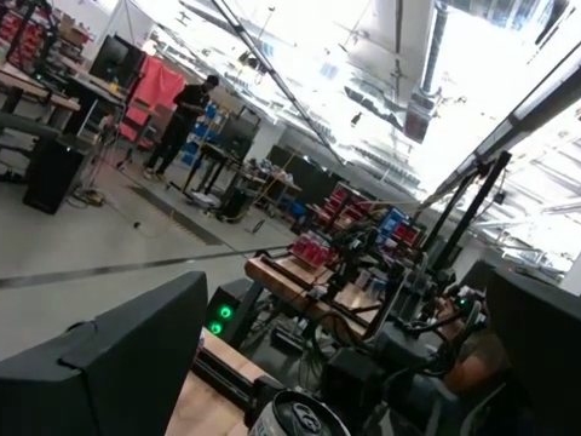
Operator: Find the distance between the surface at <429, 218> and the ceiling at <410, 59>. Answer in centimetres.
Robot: 195.9 centimetres
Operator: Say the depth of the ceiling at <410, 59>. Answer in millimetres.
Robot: 4115 millimetres
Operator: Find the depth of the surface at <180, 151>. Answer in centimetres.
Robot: 592.6 centimetres
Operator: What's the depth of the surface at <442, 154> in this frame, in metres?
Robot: 5.032 metres
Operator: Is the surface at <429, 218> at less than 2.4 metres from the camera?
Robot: no
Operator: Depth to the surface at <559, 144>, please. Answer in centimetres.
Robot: 340.0 centimetres
